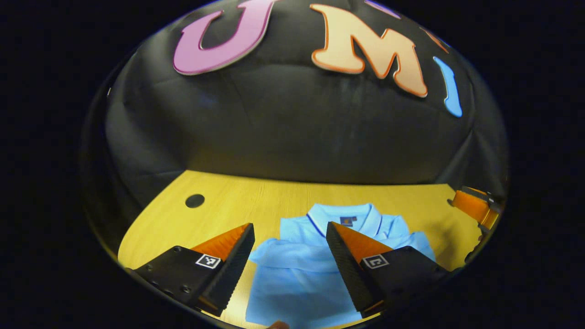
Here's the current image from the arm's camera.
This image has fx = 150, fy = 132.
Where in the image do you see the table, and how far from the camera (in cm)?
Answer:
(219, 215), 27 cm
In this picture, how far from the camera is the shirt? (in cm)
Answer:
roughly 17 cm
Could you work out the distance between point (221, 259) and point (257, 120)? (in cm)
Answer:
roughly 29 cm
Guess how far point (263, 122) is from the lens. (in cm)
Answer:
roughly 29 cm
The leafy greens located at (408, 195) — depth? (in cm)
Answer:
leafy greens not found
